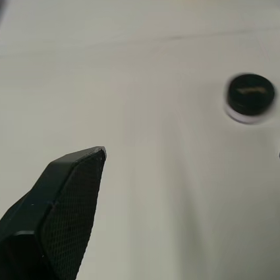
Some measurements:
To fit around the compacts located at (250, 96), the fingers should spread 4.8 centimetres.
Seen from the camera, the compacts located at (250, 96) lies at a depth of 26.6 centimetres.
